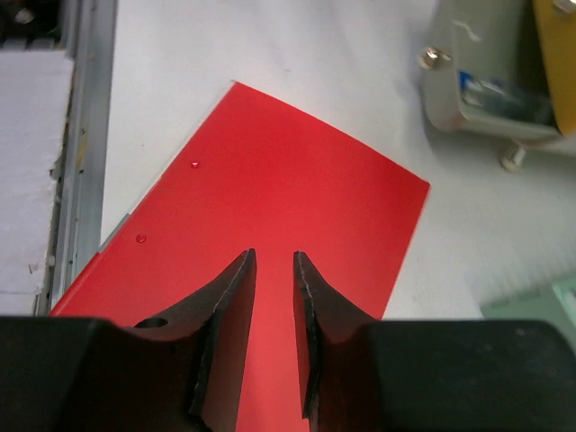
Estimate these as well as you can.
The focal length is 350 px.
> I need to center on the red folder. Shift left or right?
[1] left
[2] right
[1] left
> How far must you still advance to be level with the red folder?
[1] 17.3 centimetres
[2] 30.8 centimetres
[1] 17.3 centimetres
